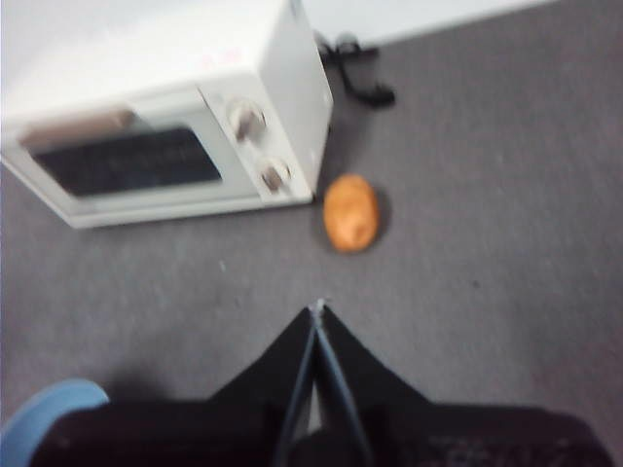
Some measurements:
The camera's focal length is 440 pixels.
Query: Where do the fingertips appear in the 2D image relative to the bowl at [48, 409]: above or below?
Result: above
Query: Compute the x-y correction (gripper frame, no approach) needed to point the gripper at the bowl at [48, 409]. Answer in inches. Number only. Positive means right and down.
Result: -10, 9
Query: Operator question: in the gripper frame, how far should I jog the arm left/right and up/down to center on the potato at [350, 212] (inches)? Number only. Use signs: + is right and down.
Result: 1, 3
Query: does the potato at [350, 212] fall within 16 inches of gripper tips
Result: yep
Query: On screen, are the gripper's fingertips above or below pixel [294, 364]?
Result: above
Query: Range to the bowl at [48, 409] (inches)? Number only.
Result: 16
